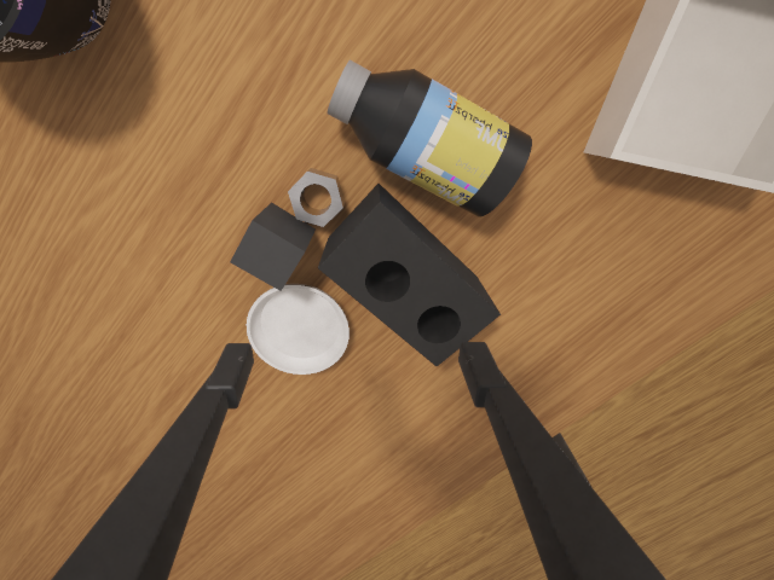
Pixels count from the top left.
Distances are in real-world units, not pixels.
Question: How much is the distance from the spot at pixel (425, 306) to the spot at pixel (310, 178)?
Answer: 108 mm

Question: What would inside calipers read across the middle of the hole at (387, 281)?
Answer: 26 mm

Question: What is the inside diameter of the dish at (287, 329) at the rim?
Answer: 73 mm

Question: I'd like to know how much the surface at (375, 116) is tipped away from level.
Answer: 34°

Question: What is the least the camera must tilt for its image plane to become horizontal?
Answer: 24°

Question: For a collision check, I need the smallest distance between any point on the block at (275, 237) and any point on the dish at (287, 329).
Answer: 11 mm

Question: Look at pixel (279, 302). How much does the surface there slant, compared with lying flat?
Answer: 0°

